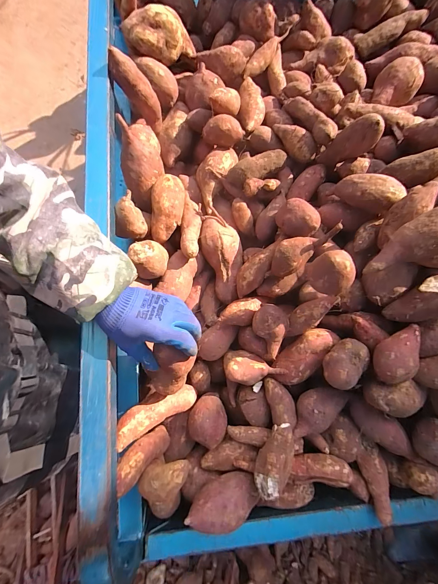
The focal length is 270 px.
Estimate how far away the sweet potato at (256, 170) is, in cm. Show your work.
Endpoints: (227, 181), (285, 153)
Physical size: about 13.4 cm
Apparent size = sqrt((285 - 227)^2 + (181 - 153)^2) = 64 px
Depth = focal length * physical size / apparent size = 270 * 13.4 / 64 = 56.5 cm
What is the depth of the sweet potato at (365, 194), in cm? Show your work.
Endpoints: (340, 180), (398, 201)
Physical size: about 10.7 cm
Apparent size = sqrt((398 - 340)^2 + (201 - 180)^2) = 62 px
Depth = focal length * physical size / apparent size = 270 * 10.7 / 62 = 46.6 cm
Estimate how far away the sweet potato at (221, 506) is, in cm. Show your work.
Endpoints: (192, 502), (257, 502)
Physical size: about 10.6 cm
Apparent size = 257 - 192 = 65 px
Depth = focal length * physical size / apparent size = 270 * 10.6 / 65 = 44.0 cm
